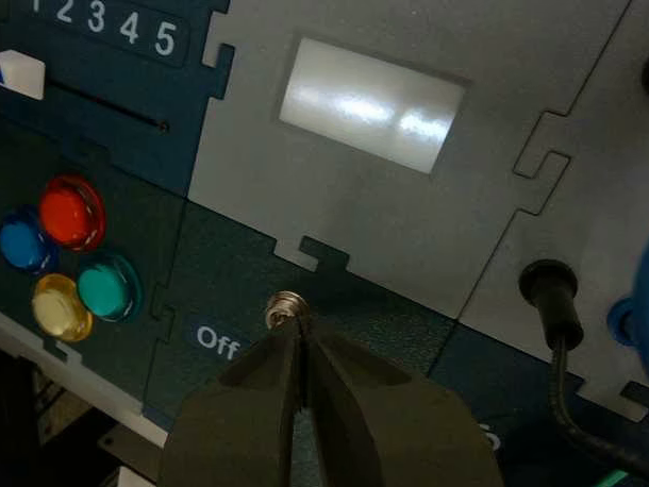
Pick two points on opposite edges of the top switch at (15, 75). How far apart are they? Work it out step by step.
True size ~ 1.4 cm
Opposite edges: (10, 90), (23, 55)
Apparent size = sqrt((23 - 10)**2 + (90 - 55)**2) = 37 px
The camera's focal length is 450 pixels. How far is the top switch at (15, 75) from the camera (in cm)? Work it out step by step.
Distance = focal length * true size / apparent size = 450 * 1.4 / 37 = 17.0 cm
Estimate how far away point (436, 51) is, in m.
0.12
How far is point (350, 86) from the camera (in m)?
0.13
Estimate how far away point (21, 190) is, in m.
0.20
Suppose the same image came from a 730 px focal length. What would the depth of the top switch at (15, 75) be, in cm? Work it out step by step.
Distance = focal length * true size / apparent size = 730 * 1.4 / 37 = 27.6 cm
